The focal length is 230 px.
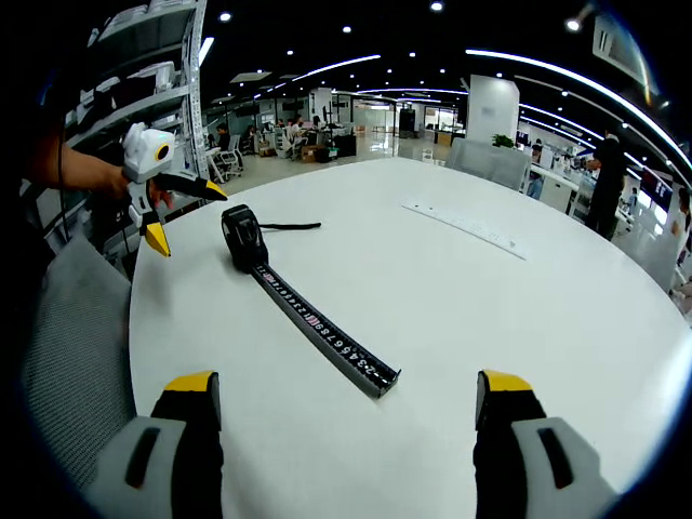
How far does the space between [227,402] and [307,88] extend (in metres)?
7.22

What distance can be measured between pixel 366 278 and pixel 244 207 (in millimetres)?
200

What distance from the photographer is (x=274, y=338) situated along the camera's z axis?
21.9 cm

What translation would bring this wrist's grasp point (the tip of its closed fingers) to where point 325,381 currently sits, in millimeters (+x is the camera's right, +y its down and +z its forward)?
(-25, 37, 58)

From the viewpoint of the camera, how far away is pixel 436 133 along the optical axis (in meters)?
4.86

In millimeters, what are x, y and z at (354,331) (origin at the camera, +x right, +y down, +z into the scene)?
(4, 64, 229)

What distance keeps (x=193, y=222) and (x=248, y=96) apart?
6577 millimetres

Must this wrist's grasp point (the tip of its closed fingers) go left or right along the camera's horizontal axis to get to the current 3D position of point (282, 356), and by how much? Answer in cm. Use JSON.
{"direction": "left", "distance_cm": 6.9}

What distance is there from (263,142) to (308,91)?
2121 millimetres

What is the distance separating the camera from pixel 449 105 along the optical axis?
4.76m

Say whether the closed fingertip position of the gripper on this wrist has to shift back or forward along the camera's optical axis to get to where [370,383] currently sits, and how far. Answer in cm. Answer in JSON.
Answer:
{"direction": "forward", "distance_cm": 4.5}

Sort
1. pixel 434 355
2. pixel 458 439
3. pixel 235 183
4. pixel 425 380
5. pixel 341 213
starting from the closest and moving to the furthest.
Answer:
1. pixel 458 439
2. pixel 425 380
3. pixel 434 355
4. pixel 341 213
5. pixel 235 183

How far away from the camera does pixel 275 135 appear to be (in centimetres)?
459.3

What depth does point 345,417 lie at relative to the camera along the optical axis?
0.511ft

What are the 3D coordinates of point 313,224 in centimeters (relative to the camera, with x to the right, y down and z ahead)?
(-6.8, -8.0, 40.7)

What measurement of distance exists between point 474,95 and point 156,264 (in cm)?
593.5

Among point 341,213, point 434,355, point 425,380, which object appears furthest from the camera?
point 341,213

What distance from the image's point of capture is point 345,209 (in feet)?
1.57

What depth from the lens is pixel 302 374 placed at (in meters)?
0.19

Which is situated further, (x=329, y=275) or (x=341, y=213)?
(x=341, y=213)

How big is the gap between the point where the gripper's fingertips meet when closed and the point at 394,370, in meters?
0.07

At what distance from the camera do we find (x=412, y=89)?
15.844ft

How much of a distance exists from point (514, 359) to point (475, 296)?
0.329 feet

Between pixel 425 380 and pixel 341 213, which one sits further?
pixel 341 213

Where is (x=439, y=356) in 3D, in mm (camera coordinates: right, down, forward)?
(87, 85, 199)

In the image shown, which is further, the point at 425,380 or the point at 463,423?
the point at 425,380

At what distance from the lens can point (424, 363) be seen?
0.20 m
